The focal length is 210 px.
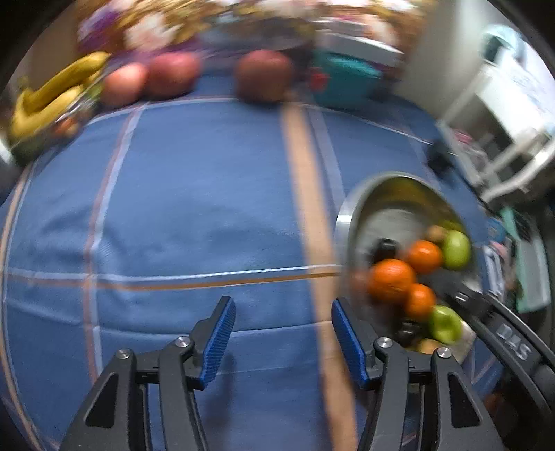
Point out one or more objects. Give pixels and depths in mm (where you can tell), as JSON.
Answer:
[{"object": "blue cloth", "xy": [194, 215], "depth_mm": 179}, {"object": "metal plate", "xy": [341, 221]}]

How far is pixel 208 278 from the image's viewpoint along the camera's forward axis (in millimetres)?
167

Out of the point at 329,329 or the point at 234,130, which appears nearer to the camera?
the point at 329,329

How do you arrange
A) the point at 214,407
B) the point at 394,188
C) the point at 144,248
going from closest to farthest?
the point at 214,407 < the point at 144,248 < the point at 394,188

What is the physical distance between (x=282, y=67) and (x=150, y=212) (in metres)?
0.23

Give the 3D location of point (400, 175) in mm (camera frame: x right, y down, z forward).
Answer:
(137, -79, 206)

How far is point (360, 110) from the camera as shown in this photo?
0.928 feet

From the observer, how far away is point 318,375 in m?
0.16

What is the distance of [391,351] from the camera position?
68 millimetres

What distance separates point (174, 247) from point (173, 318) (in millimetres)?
60

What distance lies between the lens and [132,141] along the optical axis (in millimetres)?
187

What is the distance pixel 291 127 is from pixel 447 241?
9.61 inches

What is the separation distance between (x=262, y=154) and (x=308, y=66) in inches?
8.65

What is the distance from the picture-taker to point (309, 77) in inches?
10.56

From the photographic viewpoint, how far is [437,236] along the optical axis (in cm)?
21.4

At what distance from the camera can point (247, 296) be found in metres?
0.17

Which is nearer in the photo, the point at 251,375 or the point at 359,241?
the point at 251,375

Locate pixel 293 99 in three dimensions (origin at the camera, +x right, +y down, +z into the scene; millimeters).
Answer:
(19, -207, 254)
